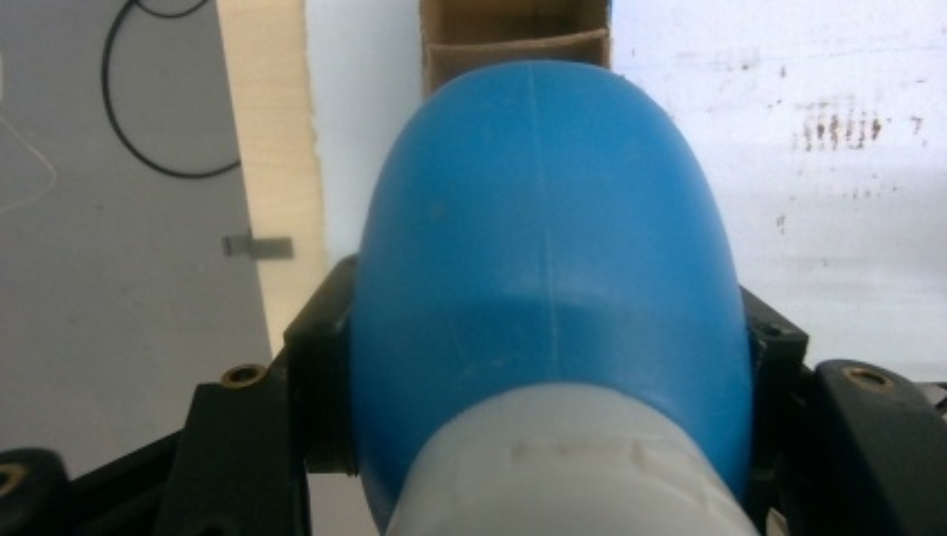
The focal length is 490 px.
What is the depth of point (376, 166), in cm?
44.0
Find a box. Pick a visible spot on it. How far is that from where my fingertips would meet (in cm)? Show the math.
Where the fingertips would meet: pixel (515, 300), depth ~ 11.4 cm
Box: pixel (467, 50), depth ~ 25.5 cm
Forward = object depth - fingertip depth = 25.5 - 11.4 = 14.1 cm
Right of the fingertips ~ -1.3 cm
Down from the fingertips ~ -12.2 cm
Straight-line distance = sqrt(forward**2 + right**2 + down**2) = sqrt(14.1**2 + (-1.3)**2 + (-12.2)**2) = 18.7 cm
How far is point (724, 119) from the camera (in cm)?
41.1
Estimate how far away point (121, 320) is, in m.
1.216
